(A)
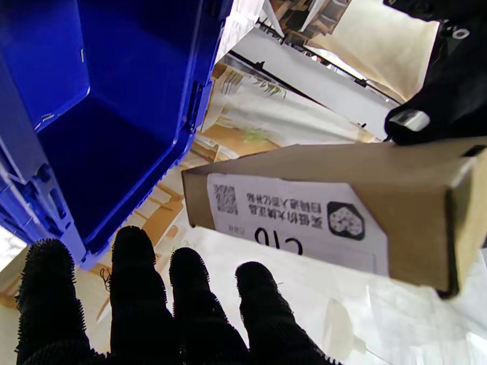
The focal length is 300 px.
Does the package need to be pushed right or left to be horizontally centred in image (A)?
Left.
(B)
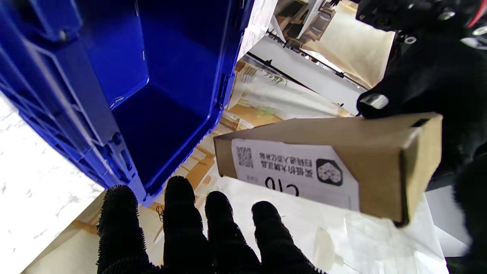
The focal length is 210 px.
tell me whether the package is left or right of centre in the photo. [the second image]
Right.
